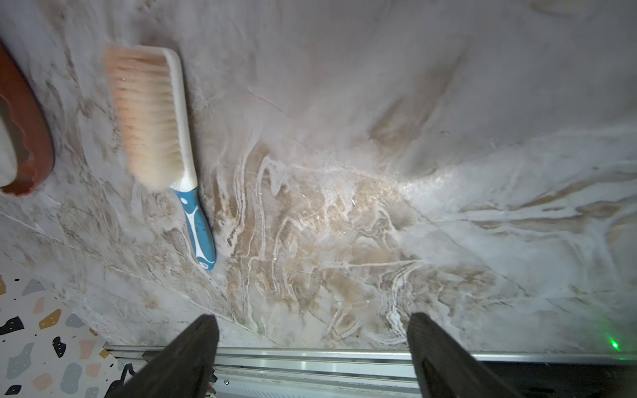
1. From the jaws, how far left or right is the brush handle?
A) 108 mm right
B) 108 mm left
B
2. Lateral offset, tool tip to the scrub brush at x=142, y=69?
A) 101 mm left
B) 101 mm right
A
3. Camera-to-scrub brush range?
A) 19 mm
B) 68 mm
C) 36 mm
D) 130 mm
D
